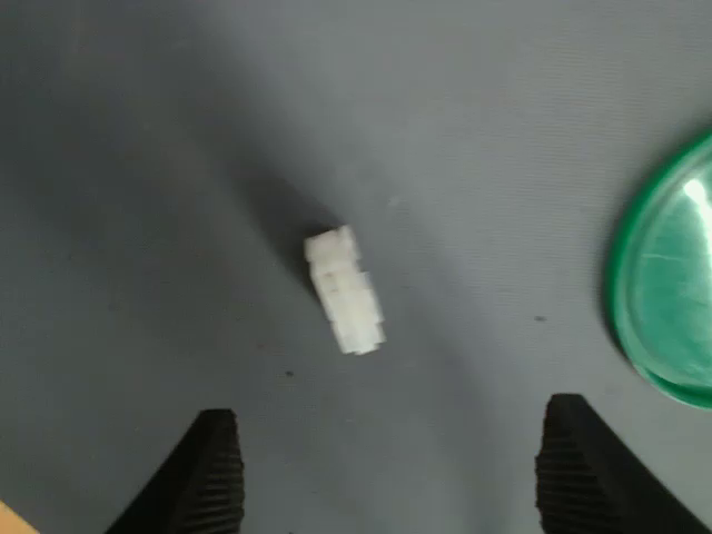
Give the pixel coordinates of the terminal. (x=346, y=289)
